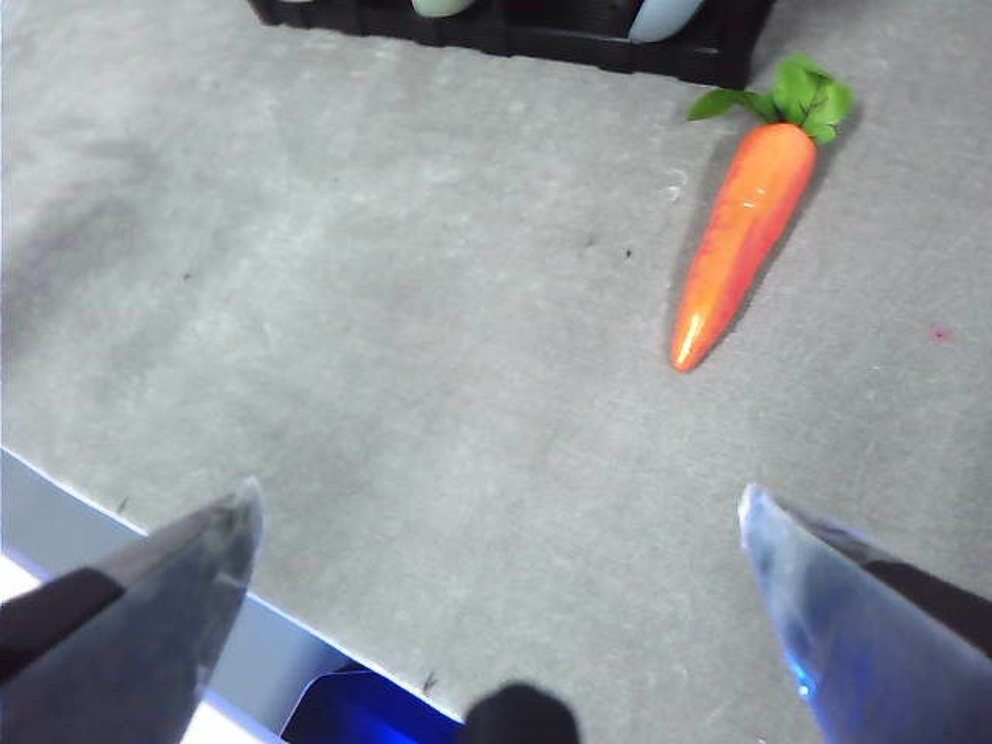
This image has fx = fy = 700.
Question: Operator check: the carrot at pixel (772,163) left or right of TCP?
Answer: right

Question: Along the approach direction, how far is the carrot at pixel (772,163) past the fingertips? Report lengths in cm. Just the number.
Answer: 25.3

